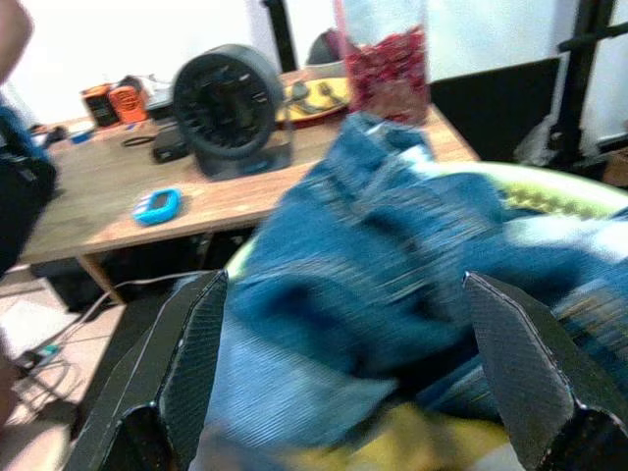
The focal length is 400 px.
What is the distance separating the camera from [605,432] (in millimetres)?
64

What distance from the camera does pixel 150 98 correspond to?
0.98 meters

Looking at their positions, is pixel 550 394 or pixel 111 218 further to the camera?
pixel 111 218

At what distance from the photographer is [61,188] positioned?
73.6cm

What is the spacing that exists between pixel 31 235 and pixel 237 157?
1.090 feet

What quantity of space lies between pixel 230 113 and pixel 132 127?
487 mm

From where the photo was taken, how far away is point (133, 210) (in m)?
0.60

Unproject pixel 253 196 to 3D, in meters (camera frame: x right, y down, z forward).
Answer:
(-0.090, -0.047, 0.570)

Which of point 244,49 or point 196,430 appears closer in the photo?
point 196,430

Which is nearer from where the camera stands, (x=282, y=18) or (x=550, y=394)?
(x=550, y=394)

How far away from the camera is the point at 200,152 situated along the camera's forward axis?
0.60m

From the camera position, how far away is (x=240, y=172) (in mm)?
620

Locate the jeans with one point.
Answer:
(393, 254)

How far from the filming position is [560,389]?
2.67 inches

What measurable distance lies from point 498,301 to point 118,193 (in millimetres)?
692

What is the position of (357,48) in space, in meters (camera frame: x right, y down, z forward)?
(0.063, -0.274, 0.597)

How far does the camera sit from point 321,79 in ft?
2.65
